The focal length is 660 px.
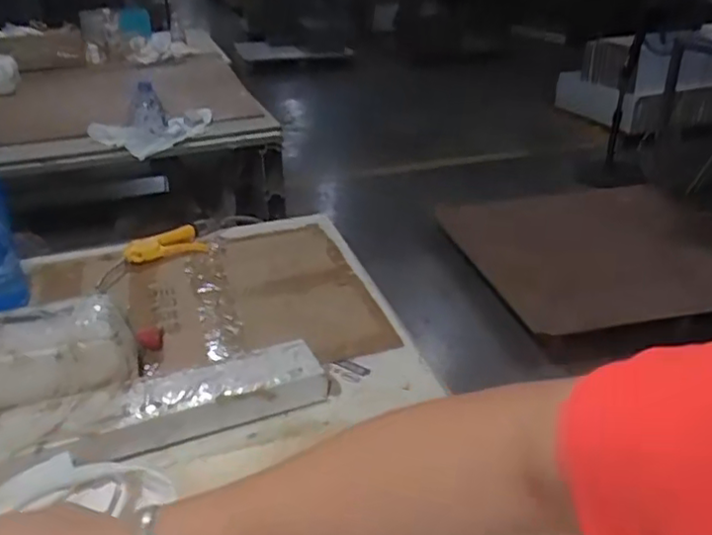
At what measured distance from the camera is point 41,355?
65.5cm

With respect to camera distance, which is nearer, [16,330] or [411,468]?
[411,468]

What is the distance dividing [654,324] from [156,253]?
1686mm

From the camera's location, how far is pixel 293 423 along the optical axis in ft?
2.264

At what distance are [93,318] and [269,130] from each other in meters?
1.012

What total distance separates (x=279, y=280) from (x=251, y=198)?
2.816ft

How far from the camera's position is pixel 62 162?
1514 mm

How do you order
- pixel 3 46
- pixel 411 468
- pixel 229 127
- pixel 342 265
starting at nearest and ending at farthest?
1. pixel 411 468
2. pixel 342 265
3. pixel 229 127
4. pixel 3 46

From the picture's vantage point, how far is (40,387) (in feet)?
2.168

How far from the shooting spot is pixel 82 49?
7.650 ft

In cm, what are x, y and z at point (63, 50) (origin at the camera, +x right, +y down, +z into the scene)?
(-102.2, -75.7, 229.1)

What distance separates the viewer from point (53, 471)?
0.584 metres

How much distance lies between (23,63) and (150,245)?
5.399 feet

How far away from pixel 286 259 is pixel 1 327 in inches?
16.60

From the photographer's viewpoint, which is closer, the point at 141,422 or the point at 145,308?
the point at 141,422

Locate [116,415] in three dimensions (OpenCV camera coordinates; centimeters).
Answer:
(-23.6, 14.6, 64.3)

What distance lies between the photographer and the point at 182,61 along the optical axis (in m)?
2.448

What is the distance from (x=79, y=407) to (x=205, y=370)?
0.426 ft

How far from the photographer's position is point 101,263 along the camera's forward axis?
106.9 centimetres

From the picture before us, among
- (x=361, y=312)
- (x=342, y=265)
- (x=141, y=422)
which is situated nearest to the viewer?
(x=141, y=422)

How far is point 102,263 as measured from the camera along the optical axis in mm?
1070

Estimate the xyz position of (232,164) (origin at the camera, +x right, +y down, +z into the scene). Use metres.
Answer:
(-0.315, -0.263, 1.676)

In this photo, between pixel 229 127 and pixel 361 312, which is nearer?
pixel 361 312
